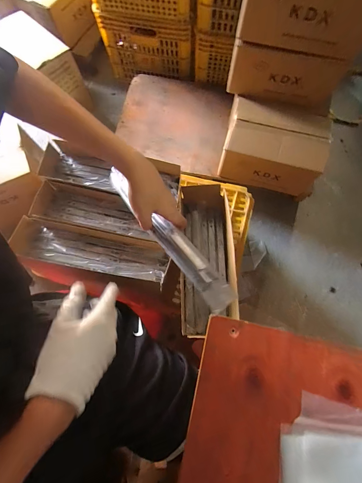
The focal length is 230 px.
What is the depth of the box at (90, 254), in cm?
50.8
